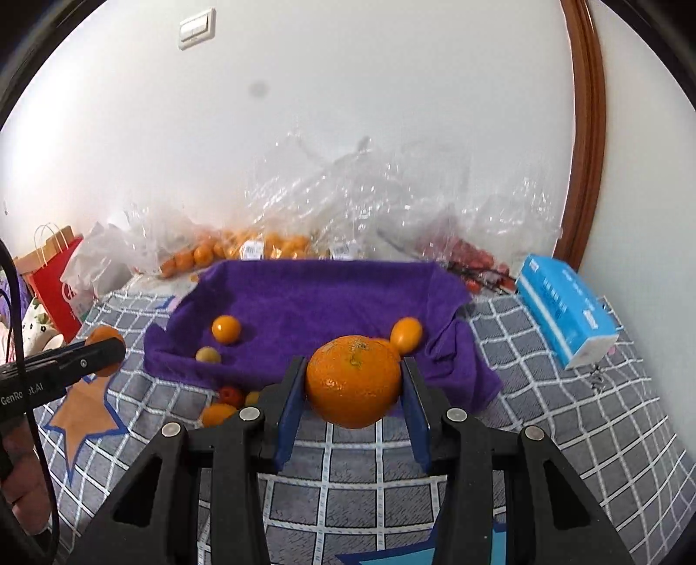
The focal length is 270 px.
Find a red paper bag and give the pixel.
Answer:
(55, 278)

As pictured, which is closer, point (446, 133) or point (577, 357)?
point (577, 357)

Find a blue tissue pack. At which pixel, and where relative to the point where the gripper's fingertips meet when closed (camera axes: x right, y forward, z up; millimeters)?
(566, 313), offset (242, 106, 16)

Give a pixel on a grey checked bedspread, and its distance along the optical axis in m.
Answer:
(566, 426), 0.171 m

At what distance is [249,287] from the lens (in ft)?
1.23

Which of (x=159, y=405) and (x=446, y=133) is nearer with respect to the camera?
(x=159, y=405)

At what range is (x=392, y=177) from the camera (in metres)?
0.28

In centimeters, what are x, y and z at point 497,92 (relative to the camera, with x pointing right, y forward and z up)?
(26.4, 33.0, 37.2)

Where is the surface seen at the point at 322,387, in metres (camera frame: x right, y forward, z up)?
(-0.012, 0.099, -0.036)

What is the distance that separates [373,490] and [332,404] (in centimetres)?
12.6

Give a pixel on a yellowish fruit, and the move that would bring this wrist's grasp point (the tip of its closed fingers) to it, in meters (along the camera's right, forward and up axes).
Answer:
[208, 354], offset (-0.152, 0.116, -0.025)

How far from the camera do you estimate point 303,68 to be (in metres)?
0.34

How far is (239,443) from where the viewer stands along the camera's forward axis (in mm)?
62

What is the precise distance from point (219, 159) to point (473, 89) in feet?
1.64

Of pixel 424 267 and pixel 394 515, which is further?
pixel 424 267

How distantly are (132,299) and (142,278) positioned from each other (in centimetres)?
9.2

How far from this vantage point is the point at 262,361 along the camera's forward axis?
10.60 inches

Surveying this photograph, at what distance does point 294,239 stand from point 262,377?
279 millimetres

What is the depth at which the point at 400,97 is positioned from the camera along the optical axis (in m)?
0.36

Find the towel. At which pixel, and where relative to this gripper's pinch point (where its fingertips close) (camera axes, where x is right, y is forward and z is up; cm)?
(313, 296), offset (-5.4, 23.3, 3.6)

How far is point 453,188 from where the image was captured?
0.30 meters

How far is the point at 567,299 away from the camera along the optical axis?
0.24 metres
